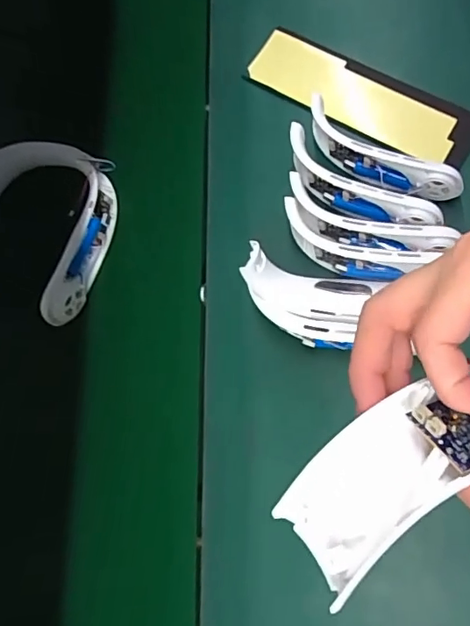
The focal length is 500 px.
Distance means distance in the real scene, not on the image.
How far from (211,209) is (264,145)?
0.110 meters

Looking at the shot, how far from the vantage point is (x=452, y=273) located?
0.585 ft

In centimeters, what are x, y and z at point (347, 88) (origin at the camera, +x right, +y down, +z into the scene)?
(14.3, -28.6, 58.3)

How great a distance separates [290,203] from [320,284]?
9.3 centimetres

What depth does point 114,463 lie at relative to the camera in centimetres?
93.2

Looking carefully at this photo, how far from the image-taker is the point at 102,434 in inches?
37.50

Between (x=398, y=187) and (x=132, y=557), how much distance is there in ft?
2.203

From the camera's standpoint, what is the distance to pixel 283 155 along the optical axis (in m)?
0.617

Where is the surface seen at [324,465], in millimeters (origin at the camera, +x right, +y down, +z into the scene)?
(37, 56, 201)

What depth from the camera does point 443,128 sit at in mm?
541

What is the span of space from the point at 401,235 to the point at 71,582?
68.1 cm

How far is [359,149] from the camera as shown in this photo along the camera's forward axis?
0.516 m

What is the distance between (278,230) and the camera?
23.79 inches

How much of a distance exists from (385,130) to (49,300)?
1.401 ft

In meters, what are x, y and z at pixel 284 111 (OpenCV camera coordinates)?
(0.066, -0.262, 0.611)

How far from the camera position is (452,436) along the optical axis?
19.0 cm

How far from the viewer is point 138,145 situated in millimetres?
1196

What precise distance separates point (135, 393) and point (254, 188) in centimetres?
52.5

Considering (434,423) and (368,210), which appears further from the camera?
(368,210)
